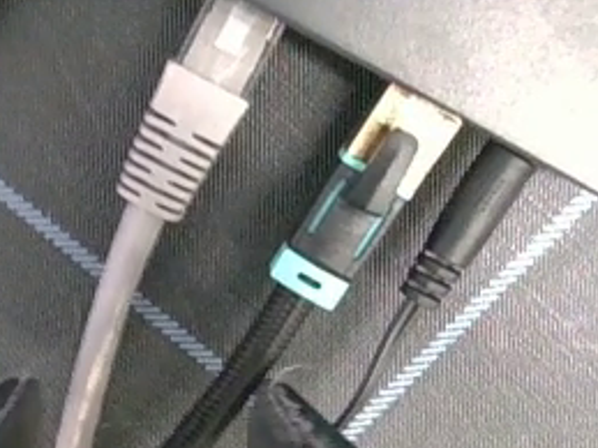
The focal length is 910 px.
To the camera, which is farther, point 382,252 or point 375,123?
point 382,252

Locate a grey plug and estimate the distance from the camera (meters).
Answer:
(192, 130), 0.136 meters

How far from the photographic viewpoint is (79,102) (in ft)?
0.49

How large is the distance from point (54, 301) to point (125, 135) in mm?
32

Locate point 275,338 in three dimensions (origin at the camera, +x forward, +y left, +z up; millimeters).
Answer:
(148, 4, -19)

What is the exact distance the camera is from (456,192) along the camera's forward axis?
142 mm

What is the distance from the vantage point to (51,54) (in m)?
0.15

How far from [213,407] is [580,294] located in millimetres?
65

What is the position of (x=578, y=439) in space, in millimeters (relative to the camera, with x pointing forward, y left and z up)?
(166, -49, -38)

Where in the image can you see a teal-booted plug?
(340, 222)

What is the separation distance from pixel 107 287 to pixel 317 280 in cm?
3.5

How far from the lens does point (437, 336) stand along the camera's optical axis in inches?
6.34

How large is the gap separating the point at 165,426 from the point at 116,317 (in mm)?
26

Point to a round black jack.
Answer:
[467,222]

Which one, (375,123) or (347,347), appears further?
(347,347)

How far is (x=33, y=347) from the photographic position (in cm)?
15.8

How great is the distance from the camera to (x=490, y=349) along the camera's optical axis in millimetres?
162

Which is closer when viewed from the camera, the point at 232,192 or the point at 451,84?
the point at 451,84

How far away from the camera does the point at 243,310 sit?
0.16 metres

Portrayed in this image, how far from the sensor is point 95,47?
14.9cm
